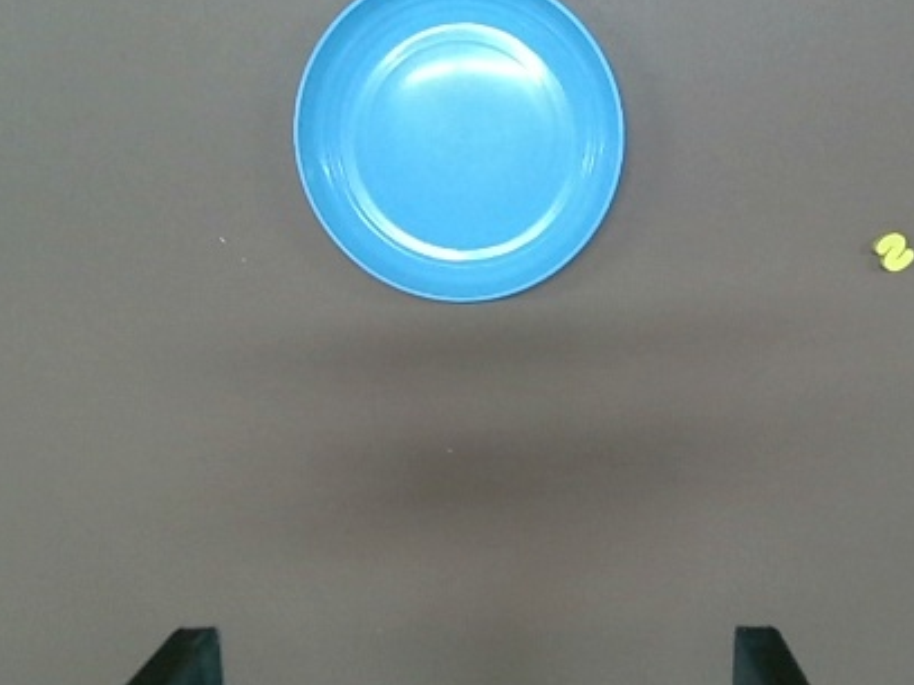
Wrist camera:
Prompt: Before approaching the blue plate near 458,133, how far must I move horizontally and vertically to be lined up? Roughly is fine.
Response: Left by 2 inches and up by 6 inches.

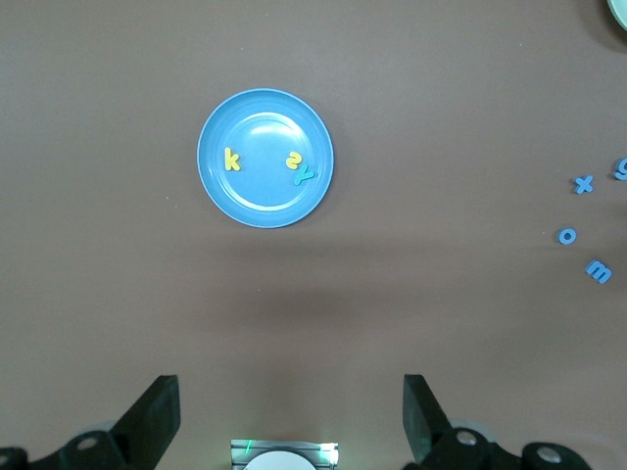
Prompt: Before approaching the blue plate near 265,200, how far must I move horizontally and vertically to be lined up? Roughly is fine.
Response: Left by 3 inches and up by 3 inches.

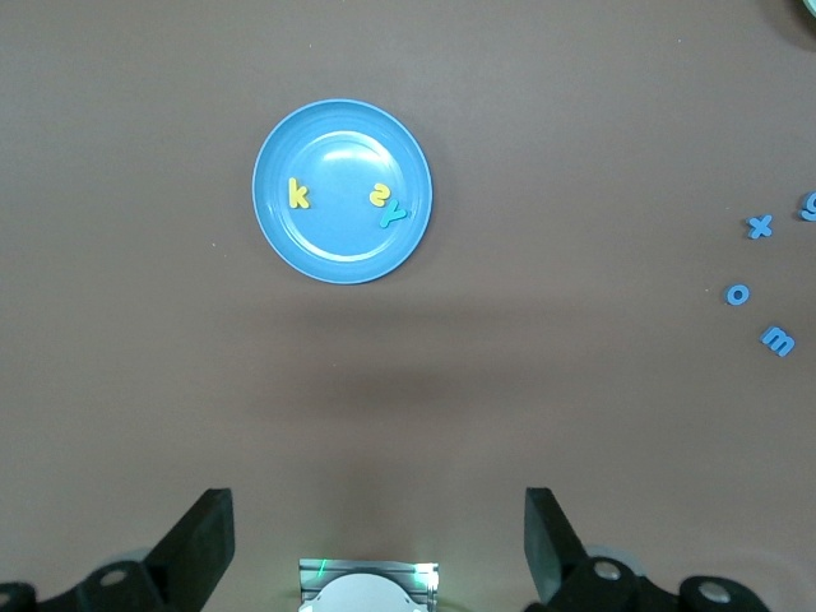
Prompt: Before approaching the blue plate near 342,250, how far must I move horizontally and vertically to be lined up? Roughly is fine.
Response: Left by 3 inches and up by 4 inches.

